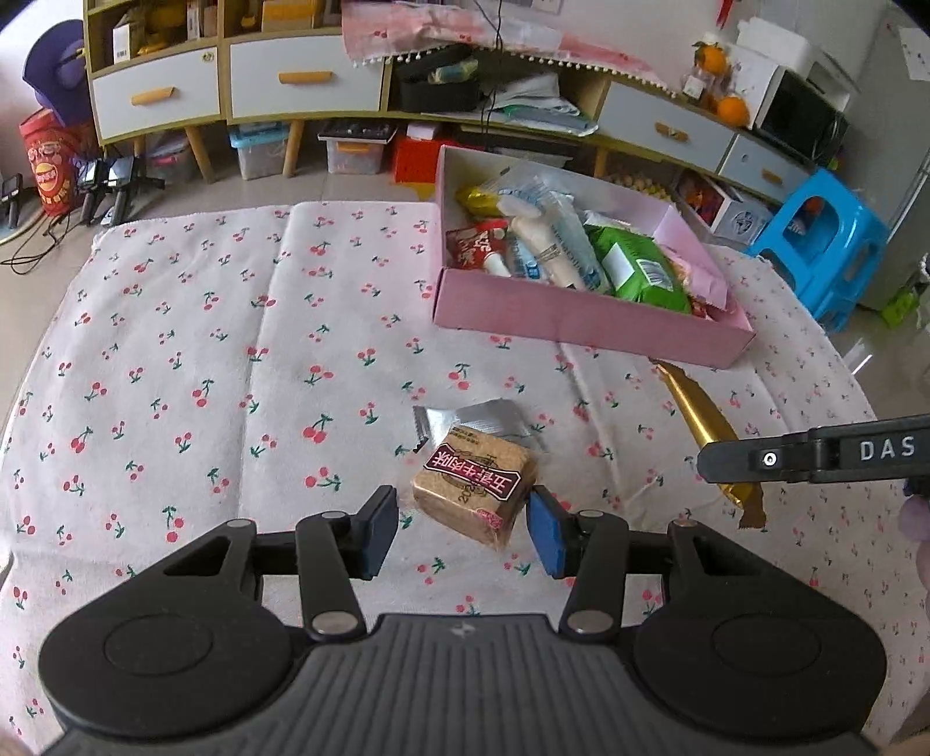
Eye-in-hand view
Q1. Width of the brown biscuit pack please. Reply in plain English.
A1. About 3.7 cm.

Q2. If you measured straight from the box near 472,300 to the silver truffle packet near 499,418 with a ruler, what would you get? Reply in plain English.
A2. Around 7.5 cm, point to point.

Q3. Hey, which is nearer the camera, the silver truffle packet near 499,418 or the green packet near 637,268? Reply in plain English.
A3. The silver truffle packet is in front.

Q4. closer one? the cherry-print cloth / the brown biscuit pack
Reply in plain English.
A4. The brown biscuit pack is closer.

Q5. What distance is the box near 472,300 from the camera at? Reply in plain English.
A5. Depth: 25.1 cm.

